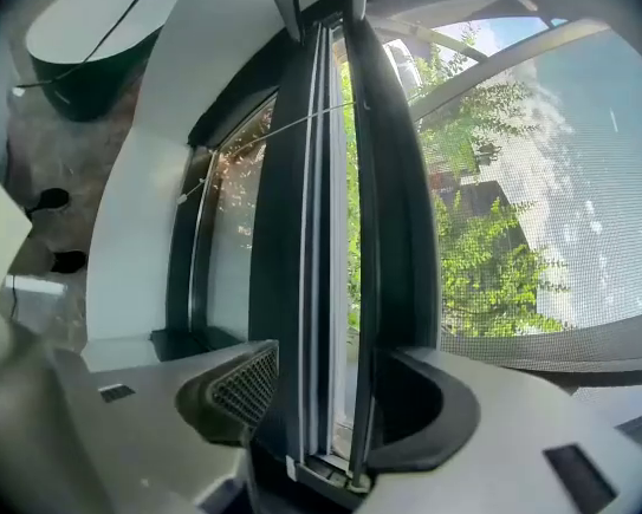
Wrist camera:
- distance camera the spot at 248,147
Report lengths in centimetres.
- About 49.3 centimetres.
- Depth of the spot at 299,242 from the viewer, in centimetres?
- About 13.4 centimetres.
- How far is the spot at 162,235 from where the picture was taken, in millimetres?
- About 510 millimetres.
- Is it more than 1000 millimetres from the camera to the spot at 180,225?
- No.
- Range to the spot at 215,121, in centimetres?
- About 47.4 centimetres.
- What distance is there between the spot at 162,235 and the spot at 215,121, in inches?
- About 17.2 inches.
